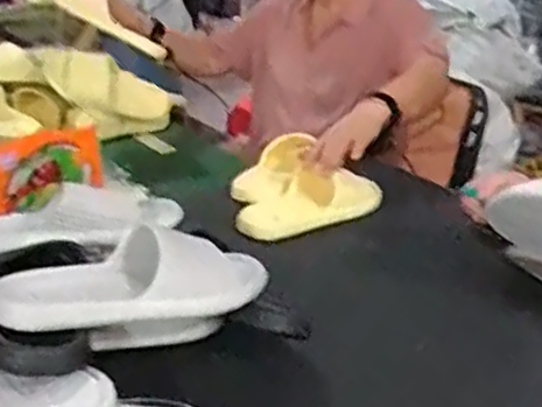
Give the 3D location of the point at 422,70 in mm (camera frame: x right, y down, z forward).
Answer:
(256, -224, 1351)

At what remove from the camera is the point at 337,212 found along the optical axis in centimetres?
113.3

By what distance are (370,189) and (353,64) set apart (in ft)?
1.930

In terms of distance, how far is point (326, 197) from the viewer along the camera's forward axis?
112.4 cm

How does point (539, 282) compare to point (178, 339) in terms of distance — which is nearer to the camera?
point (178, 339)

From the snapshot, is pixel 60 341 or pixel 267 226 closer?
pixel 60 341

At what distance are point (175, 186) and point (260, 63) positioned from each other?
1.849ft

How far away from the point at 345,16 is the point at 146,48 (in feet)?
1.450

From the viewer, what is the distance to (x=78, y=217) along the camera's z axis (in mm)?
885

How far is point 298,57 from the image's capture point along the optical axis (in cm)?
172.4

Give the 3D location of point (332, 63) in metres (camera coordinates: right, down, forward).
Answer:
(0.132, -0.298, 1.708)

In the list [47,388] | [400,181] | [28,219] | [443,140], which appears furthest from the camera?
[443,140]

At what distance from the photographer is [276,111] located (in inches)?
69.91

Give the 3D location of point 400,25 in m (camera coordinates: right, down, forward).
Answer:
(0.272, -0.375, 1.684)

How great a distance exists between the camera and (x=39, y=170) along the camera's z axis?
107.3cm

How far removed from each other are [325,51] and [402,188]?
0.561 m

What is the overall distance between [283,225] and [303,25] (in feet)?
2.386

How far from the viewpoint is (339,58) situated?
1.708 m

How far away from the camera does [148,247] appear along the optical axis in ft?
2.403

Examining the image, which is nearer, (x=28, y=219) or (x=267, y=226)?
(x=28, y=219)

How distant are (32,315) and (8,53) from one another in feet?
3.864

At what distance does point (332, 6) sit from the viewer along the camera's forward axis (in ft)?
5.524

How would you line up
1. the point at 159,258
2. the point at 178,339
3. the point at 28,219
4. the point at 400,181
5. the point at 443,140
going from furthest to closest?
1. the point at 443,140
2. the point at 400,181
3. the point at 28,219
4. the point at 178,339
5. the point at 159,258
